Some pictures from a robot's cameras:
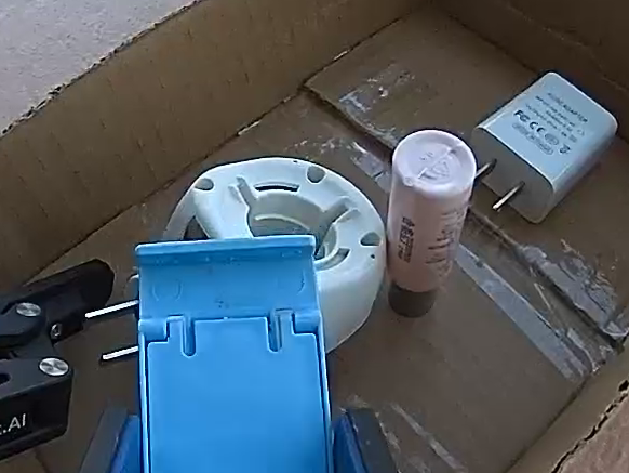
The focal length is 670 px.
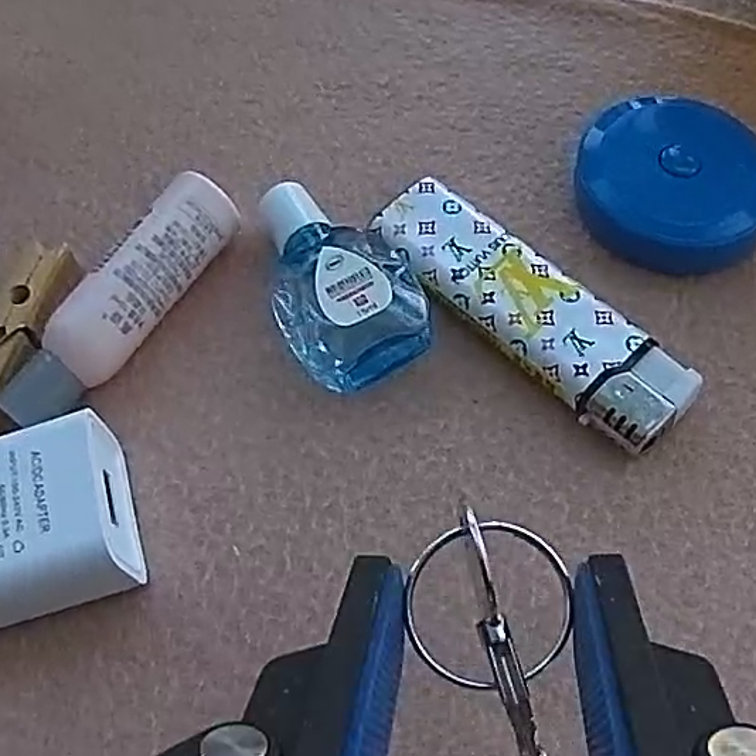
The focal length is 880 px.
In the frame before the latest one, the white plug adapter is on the right.
